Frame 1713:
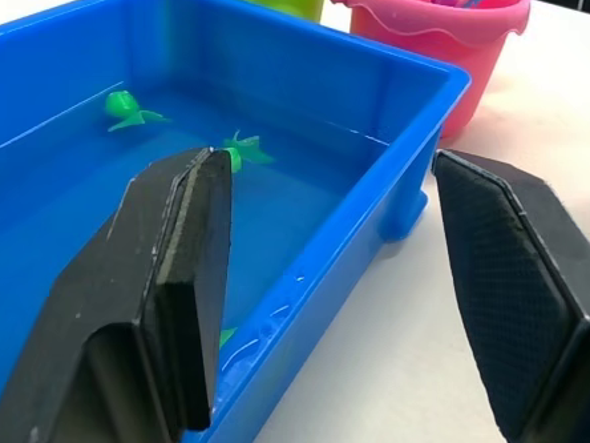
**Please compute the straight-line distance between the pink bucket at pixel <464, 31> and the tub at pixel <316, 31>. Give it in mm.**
82 mm.

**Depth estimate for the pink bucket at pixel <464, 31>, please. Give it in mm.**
270 mm.

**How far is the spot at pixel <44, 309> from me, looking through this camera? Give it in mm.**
57 mm.

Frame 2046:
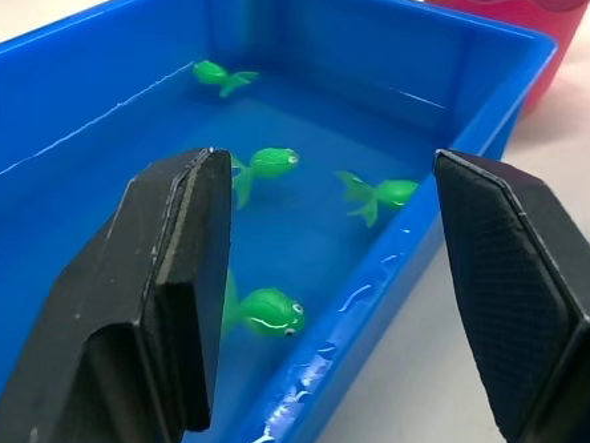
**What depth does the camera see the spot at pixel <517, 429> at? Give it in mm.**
67 mm.

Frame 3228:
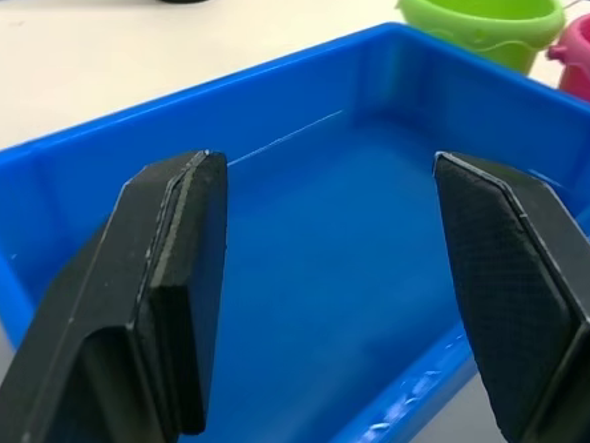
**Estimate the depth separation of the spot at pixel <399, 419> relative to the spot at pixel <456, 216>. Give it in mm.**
56 mm.

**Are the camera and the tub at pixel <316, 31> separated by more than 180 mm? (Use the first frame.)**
Yes.

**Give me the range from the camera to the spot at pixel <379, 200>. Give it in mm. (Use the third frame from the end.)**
177 mm.

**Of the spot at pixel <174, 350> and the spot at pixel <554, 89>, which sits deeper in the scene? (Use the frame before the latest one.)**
The spot at pixel <554, 89>.

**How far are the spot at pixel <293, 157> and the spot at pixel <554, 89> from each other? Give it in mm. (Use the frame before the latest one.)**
207 mm.

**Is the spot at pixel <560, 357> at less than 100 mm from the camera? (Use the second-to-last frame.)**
Yes.

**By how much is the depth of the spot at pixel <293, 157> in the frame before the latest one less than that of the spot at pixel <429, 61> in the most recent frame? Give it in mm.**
93 mm.

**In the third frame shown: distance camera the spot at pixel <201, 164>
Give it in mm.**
77 mm.

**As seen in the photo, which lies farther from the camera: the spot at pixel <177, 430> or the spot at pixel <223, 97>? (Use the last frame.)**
The spot at pixel <223, 97>.

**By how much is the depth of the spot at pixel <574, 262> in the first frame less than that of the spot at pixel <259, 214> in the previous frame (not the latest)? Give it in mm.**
164 mm.

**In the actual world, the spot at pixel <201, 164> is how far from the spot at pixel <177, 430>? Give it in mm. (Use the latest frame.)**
37 mm.

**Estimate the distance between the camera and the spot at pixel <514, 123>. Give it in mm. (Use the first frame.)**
361 mm.

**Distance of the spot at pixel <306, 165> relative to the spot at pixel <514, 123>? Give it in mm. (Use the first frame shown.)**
177 mm.

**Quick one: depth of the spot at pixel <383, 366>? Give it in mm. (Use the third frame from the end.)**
206 mm.

